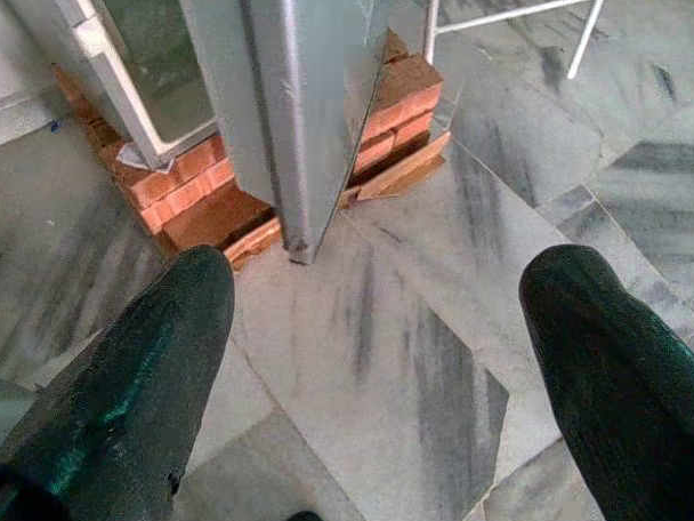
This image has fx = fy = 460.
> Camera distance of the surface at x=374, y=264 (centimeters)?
84.4 centimeters
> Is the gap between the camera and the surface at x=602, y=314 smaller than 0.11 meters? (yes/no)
yes
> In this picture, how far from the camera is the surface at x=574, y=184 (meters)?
0.941 meters
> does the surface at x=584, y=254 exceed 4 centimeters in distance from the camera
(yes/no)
yes
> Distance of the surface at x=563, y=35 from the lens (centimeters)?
111.3 centimeters
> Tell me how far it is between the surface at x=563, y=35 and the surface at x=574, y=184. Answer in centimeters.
42.8 centimeters
